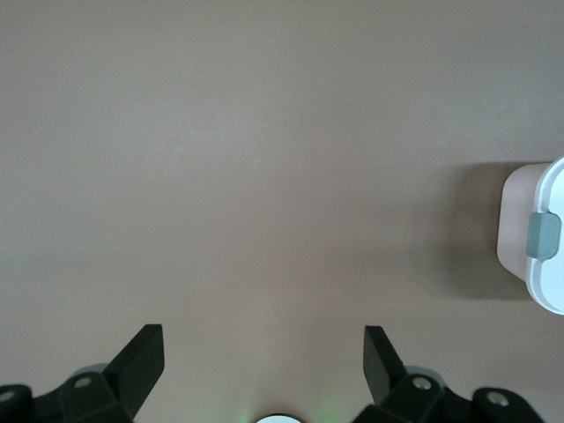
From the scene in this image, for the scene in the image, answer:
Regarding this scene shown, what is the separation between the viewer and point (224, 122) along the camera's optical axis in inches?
24.63

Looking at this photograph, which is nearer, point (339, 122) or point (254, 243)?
point (339, 122)

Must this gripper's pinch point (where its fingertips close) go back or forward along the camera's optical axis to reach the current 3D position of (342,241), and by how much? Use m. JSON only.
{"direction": "forward", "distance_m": 0.483}

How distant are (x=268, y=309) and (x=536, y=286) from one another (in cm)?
44.6

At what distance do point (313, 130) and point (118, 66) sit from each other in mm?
376

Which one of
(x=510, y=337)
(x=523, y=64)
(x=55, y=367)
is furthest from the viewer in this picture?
(x=55, y=367)

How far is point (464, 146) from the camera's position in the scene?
0.608 m

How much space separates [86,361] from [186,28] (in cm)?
69.8

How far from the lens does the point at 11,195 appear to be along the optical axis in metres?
0.670

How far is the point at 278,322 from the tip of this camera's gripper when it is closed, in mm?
537

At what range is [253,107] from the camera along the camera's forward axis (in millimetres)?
619

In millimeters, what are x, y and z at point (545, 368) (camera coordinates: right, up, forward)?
(511, -300, 663)

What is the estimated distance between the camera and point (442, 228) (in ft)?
2.077

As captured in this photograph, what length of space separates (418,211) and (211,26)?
500 mm

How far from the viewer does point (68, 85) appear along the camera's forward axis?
2.070 feet

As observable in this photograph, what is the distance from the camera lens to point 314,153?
62.6 centimetres

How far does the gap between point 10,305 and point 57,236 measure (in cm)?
19.0

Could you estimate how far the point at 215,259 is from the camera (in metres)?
0.667

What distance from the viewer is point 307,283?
0.664 metres

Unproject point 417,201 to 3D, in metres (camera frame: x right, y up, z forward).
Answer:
(0.244, 0.026, 0.628)

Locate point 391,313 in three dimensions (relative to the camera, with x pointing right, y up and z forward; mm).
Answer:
(208, -191, 664)

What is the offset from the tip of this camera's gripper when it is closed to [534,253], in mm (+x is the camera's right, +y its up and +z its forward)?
(361, 9, 311)

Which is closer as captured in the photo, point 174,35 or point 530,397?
point 174,35

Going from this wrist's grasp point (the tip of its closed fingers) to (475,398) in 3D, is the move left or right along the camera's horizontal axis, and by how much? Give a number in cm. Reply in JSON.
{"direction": "right", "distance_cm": 6.5}

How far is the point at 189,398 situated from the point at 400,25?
32.69 inches

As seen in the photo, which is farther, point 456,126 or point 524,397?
point 524,397

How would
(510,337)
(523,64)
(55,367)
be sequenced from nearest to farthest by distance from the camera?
(523,64) → (510,337) → (55,367)
